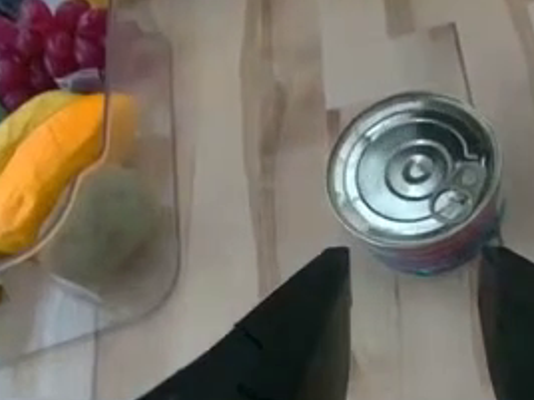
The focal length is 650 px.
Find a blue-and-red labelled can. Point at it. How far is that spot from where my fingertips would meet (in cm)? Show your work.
Where the fingertips would meet: at (418, 270), depth ≈ 11.0 cm
Blue-and-red labelled can: at (417, 160), depth ≈ 30.2 cm
Forward = object depth - fingertip depth = 30.2 - 11.0 = 19.2 cm
Right of the fingertips ≈ 1.7 cm
Down from the fingertips ≈ -1.8 cm
Straight-line distance = √(forward² + right² + down²) = √(19.2² + 1.7² + (-1.8)²) = 19.4 cm
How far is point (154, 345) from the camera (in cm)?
34.8
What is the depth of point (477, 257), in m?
0.320
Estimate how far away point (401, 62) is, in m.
0.399
